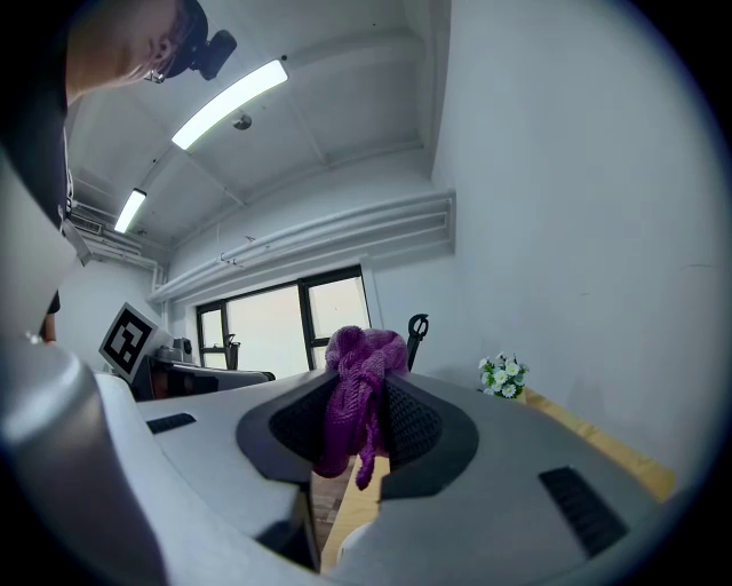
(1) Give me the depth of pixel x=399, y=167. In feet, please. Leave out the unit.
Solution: 6.3
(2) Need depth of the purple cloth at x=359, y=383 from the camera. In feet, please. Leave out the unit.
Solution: 0.3
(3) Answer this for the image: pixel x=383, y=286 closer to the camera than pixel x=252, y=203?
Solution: yes
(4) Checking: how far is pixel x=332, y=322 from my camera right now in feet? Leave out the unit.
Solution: 7.5
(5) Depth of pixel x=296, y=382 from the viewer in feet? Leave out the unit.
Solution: 0.3
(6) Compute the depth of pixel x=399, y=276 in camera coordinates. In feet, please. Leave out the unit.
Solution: 6.2
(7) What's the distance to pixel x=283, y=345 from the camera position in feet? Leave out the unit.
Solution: 7.7
